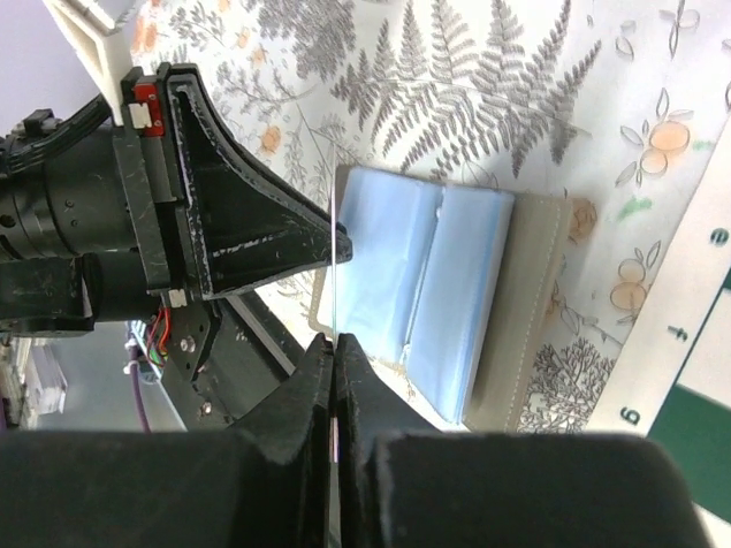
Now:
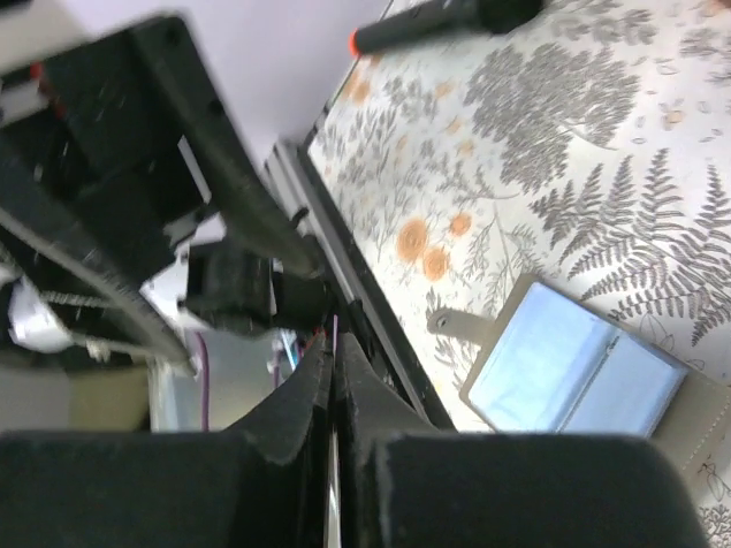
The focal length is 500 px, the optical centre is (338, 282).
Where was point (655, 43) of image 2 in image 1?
out of view
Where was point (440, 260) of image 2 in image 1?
hidden
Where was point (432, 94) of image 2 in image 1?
[215, 12]
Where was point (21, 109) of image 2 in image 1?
out of view
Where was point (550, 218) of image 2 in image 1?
[353, 96]
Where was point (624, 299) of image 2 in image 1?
[441, 155]
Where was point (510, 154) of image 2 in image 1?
[301, 45]
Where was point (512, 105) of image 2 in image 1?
out of view
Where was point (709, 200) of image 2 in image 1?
[494, 15]
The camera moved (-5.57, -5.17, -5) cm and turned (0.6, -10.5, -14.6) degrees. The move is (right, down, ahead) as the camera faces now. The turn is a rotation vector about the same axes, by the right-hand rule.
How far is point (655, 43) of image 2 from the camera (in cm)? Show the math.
In image 1: out of view, so can't triangulate
Depth ≈ 30.4 cm
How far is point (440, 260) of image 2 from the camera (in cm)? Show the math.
In image 1: hidden, so can't triangulate
Depth ≈ 41.6 cm
